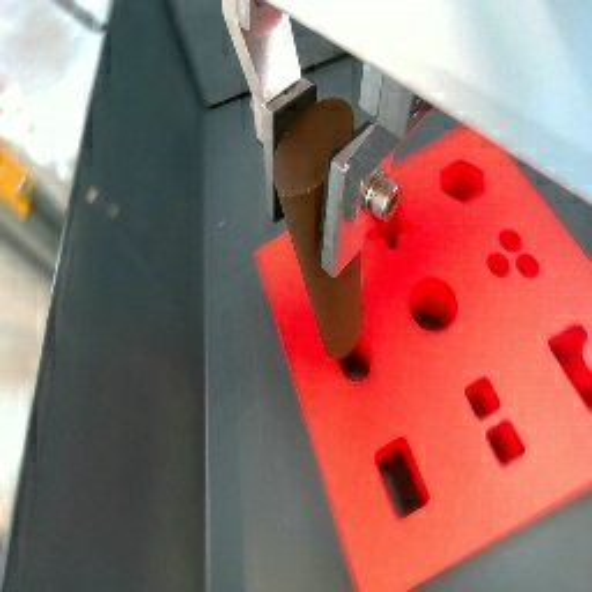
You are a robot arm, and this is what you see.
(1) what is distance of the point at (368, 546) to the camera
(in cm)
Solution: 23.3 centimetres
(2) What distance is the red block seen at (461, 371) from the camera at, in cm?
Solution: 25.8 centimetres
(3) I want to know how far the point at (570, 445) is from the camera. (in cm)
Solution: 22.7 centimetres
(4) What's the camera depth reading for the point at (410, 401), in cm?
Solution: 25.9 centimetres
